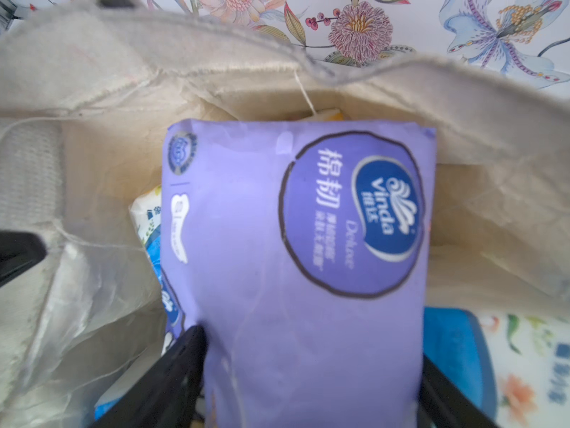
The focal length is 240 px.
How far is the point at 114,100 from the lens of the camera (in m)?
0.10

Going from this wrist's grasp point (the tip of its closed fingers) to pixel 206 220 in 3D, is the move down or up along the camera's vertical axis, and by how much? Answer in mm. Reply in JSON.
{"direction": "up", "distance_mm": 45}

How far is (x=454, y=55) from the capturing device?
332mm

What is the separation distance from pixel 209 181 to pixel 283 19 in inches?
15.09

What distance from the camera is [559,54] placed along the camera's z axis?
0.29 metres

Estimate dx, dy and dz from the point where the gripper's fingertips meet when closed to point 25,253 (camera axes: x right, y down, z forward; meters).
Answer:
(-0.106, -0.033, 0.002)

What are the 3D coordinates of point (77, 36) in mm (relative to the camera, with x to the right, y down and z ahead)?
(-64, -51, 74)

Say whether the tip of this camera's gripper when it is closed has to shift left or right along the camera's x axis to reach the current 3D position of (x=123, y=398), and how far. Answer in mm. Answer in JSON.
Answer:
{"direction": "left", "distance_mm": 47}

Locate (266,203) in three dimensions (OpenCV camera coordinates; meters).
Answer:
(-0.006, -0.003, 0.073)

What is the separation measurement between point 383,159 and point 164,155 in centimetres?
7.2

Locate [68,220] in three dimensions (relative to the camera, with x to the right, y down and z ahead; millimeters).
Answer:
(-99, 3, 113)

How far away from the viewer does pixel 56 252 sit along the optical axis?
11.4 cm

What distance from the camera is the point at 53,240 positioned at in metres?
0.11

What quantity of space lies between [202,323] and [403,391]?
0.06 metres

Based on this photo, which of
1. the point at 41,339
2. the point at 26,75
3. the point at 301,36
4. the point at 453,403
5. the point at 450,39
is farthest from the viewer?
the point at 301,36

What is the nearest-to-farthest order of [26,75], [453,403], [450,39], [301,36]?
[453,403]
[26,75]
[450,39]
[301,36]

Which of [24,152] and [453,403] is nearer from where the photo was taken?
[453,403]

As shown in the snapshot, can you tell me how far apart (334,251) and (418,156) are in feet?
0.12

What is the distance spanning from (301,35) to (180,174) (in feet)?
1.27

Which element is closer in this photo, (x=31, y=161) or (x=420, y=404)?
(x=420, y=404)

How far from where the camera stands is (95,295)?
0.14 meters

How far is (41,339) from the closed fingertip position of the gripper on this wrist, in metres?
0.12

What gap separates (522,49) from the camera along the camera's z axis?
30.1cm

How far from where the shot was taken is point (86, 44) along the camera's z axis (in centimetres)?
7.7

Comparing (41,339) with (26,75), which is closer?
(26,75)

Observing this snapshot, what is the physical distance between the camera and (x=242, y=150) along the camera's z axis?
0.07m
